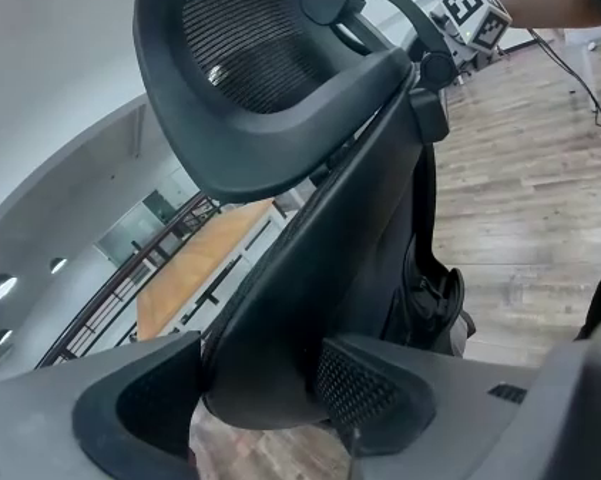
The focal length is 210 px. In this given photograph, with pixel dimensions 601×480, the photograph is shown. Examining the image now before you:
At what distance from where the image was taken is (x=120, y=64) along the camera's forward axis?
4.402 feet

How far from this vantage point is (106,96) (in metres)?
1.270

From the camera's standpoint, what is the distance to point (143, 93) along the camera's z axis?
149.4 cm

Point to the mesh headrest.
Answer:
(257, 63)

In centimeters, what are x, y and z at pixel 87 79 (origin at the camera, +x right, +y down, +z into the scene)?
(-203.5, -163.7, 113.6)

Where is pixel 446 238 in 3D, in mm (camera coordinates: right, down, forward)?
(953, 0, 1329)

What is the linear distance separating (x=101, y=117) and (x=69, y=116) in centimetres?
33.6

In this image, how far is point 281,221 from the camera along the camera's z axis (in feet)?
4.189

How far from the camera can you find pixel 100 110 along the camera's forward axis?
4.074ft

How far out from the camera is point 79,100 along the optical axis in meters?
1.103

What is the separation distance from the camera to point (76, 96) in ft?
3.544

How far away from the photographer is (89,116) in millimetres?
1176

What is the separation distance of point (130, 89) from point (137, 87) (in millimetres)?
76
